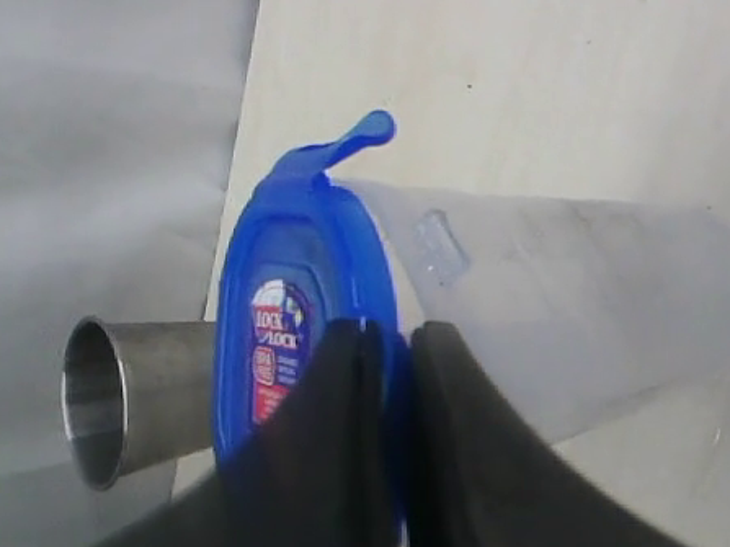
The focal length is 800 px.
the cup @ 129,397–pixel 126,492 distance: 240 millimetres.
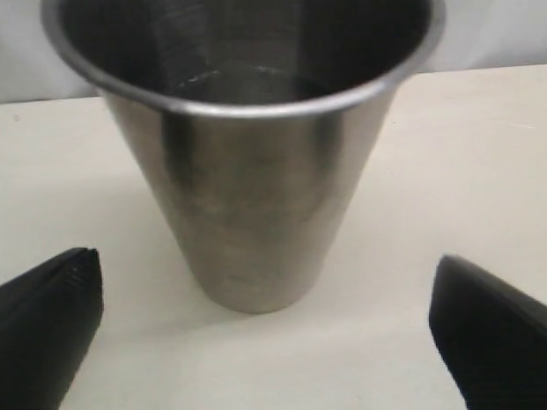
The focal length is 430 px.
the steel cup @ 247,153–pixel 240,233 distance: 38 millimetres.
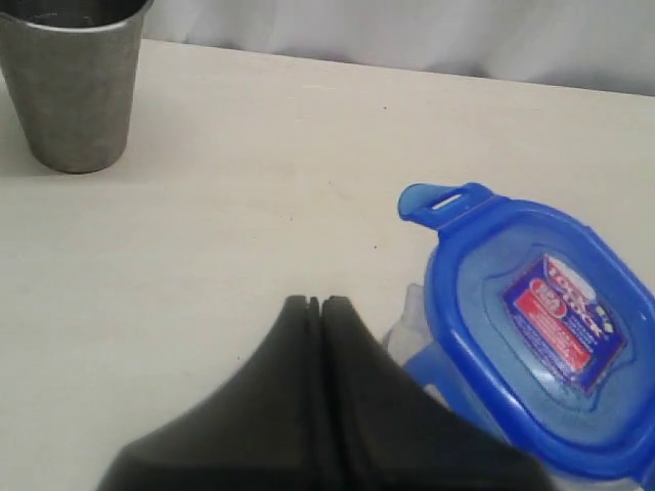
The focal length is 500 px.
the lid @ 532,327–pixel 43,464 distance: 233 millimetres.
